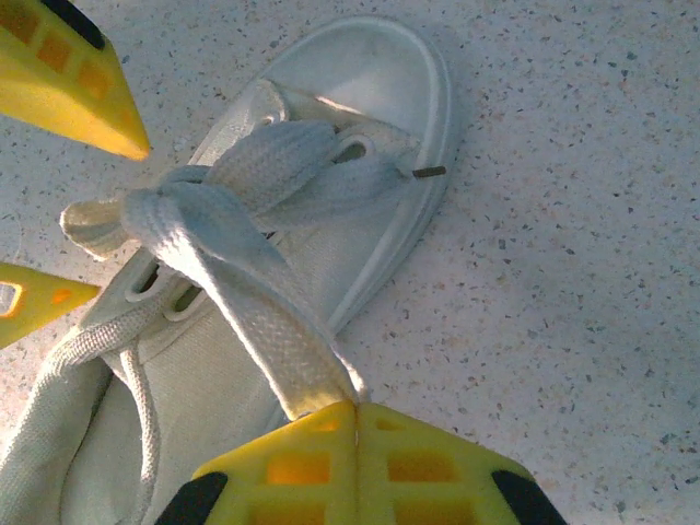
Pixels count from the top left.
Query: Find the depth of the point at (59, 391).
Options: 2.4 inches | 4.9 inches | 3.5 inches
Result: 4.9 inches
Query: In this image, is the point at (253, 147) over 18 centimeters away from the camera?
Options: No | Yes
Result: No
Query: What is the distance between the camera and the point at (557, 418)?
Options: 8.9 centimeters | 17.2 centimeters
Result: 17.2 centimeters
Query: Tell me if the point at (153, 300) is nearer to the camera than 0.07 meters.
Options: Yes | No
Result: No
